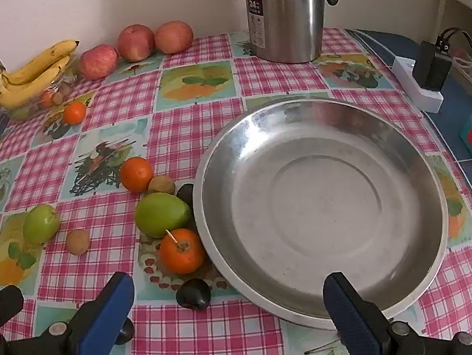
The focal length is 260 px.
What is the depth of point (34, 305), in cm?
20.3
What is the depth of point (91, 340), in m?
0.068
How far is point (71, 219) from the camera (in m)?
0.255
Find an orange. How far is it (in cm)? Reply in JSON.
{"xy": [135, 170], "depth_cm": 23.8}
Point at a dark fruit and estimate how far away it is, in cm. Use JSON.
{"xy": [193, 294], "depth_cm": 18.1}
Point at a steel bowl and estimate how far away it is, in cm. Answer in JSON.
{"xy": [306, 189], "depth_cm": 23.8}
